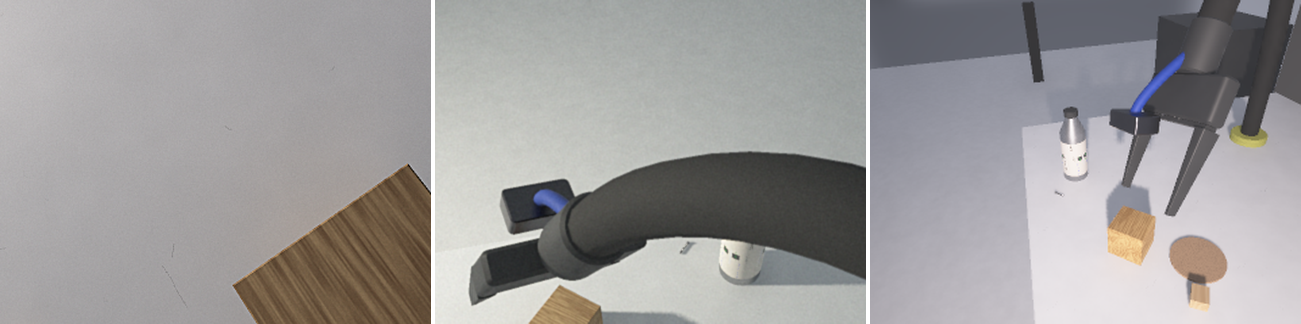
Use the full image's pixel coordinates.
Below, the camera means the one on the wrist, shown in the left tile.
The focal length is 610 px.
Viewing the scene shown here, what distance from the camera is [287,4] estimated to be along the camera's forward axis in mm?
254

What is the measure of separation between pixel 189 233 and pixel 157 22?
9.4 cm

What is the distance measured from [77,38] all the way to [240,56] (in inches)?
3.02

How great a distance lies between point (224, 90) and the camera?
25.3 centimetres

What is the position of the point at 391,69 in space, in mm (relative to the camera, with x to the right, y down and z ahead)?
(70, -36, 238)

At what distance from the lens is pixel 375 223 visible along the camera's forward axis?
0.169 m

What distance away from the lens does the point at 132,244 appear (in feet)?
0.820

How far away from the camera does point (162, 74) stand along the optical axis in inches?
10.29

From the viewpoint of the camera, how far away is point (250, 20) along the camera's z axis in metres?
0.256

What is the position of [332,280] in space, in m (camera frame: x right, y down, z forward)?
(0.032, 0.033, 0.169)

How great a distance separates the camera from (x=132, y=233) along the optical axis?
0.823 feet

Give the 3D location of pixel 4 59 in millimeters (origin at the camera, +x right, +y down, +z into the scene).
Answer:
(-98, -48, 282)

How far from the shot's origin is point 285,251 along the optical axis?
174 mm

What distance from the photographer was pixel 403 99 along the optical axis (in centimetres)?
23.5
